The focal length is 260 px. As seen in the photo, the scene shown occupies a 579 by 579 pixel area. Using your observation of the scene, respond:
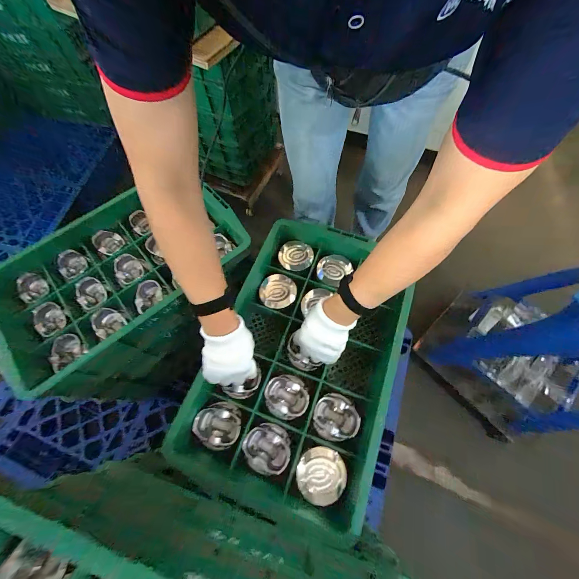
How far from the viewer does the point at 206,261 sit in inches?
13.62

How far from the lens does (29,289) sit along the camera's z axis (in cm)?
56.7

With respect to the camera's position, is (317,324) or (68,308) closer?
(317,324)

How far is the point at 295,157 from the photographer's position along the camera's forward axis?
59.7 cm

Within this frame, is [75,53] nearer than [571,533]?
Yes

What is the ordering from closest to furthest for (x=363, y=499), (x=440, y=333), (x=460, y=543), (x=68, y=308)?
(x=363, y=499)
(x=68, y=308)
(x=460, y=543)
(x=440, y=333)

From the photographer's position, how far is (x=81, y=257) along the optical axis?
59.1 centimetres

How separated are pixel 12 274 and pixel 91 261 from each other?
0.145 m

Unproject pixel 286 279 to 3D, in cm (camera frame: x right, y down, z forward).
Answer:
(-0.6, -2.2, 56.2)

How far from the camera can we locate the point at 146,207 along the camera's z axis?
30.3 centimetres

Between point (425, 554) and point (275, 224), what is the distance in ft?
3.403

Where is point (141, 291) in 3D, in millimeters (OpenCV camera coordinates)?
(-325, 5, 563)

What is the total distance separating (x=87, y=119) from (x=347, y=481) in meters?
0.802

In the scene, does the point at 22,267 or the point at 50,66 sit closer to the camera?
the point at 50,66

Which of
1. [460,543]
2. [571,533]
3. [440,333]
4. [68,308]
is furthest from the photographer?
[440,333]

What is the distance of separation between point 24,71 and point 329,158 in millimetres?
533

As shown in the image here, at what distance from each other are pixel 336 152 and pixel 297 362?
1.603 ft

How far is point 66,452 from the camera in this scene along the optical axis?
722 mm

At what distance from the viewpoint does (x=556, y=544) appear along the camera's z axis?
0.613 m

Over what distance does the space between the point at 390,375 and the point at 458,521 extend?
0.713 m

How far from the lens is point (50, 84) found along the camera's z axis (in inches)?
16.38

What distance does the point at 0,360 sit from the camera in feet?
1.526

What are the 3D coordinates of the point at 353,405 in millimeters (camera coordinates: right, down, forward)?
(121, 220, 487)
